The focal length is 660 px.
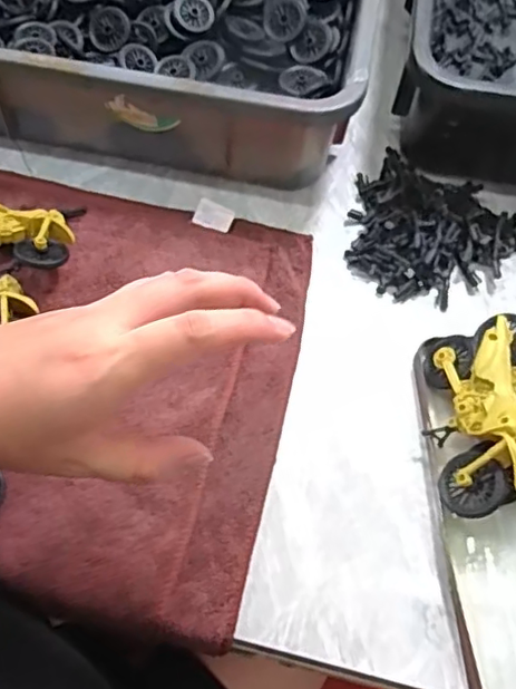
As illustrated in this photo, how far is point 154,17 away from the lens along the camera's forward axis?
1.887 ft

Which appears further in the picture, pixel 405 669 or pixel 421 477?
pixel 421 477

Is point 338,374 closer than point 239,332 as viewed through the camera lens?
No

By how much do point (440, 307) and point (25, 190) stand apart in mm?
331

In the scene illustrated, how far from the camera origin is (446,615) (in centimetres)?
39.3

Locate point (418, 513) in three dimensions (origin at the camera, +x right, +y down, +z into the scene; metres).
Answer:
(0.096, 0.102, 0.419)

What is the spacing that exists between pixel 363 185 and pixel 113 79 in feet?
0.694

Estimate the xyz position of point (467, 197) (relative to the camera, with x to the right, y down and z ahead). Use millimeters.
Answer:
(162, -116, 538)

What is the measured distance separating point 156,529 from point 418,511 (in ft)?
0.525

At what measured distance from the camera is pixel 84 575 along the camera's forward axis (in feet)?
1.227

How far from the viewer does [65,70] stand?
447 millimetres

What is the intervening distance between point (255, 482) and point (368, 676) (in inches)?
4.72

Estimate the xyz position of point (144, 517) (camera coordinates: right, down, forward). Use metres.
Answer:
(-0.070, 0.104, 0.395)

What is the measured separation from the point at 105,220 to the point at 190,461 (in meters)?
0.286

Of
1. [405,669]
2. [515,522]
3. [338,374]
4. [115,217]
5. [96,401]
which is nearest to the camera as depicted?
[96,401]

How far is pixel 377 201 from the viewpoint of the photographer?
0.514 meters

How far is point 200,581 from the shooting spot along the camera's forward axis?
0.382 meters

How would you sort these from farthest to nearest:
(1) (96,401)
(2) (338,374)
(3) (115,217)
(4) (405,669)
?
1. (3) (115,217)
2. (2) (338,374)
3. (4) (405,669)
4. (1) (96,401)

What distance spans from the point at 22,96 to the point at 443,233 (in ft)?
1.094

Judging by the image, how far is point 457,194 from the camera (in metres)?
0.539

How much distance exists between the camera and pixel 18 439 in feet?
0.796

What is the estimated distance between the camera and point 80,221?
0.494 m
